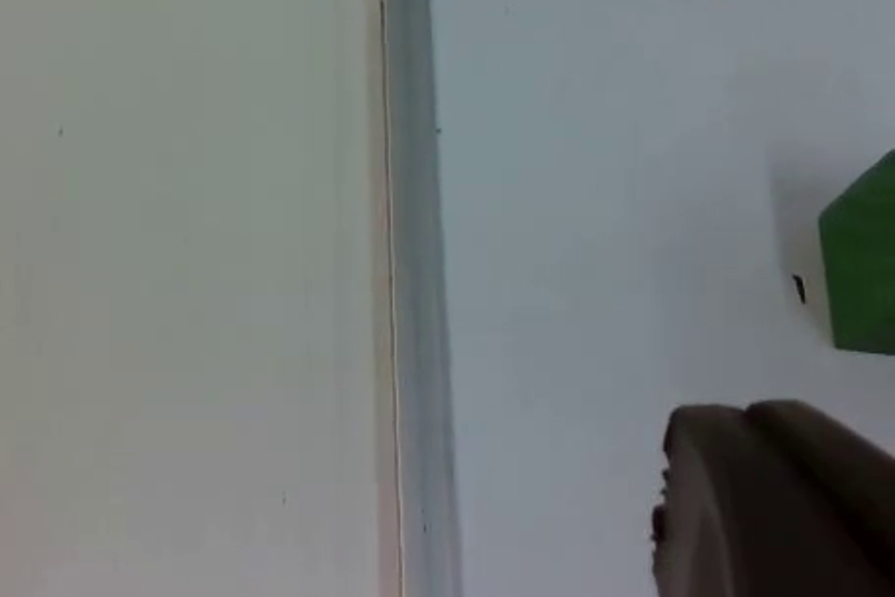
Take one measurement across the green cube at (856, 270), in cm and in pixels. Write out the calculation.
Actual size ~ 5.5 cm
Edge pixels: (856, 181), (856, 350)
Size in pixels = 350 - 181 = 169 px
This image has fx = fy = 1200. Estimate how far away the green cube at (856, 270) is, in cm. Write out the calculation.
Depth = focal length * actual size / size in pixels = 1200 * 5.5 / 169 = 39.1 cm
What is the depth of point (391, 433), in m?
0.373
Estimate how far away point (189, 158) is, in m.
0.413
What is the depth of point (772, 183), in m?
0.430
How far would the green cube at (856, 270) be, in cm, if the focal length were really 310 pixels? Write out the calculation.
Depth = focal length * actual size / size in pixels = 310 * 5.5 / 169 = 10.1 cm
